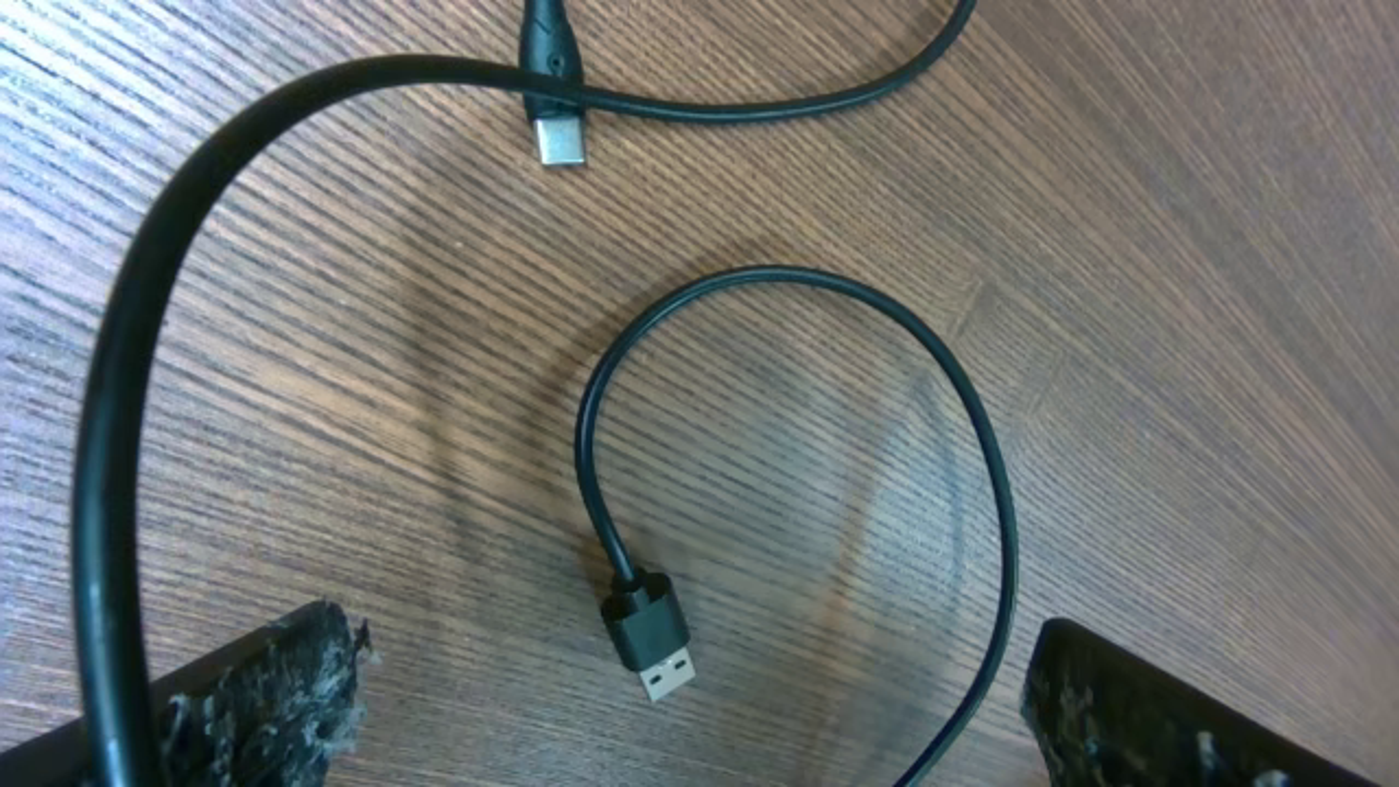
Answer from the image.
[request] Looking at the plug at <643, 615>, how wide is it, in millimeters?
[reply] Somewhere near 15 mm.
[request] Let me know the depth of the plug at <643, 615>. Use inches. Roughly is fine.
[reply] Depth: 6 in.
